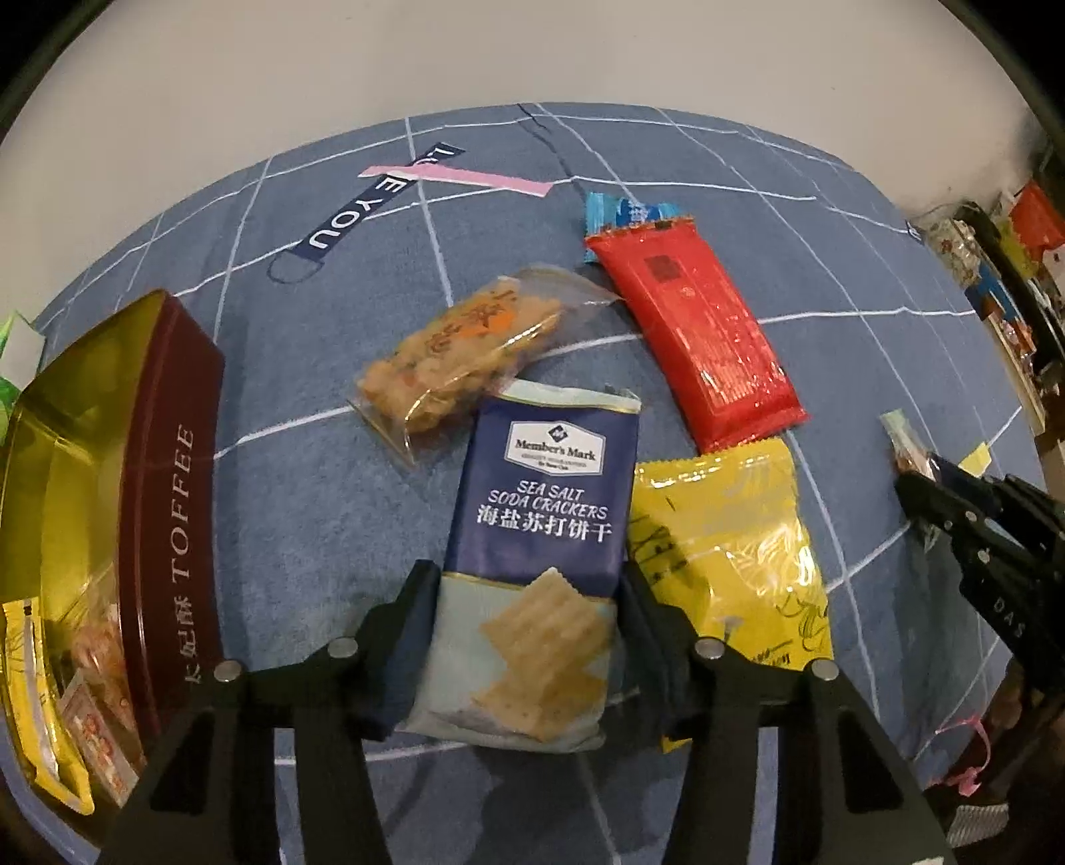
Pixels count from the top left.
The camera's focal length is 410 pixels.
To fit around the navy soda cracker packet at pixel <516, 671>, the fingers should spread 2 in.
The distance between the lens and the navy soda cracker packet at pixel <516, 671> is 4 in.
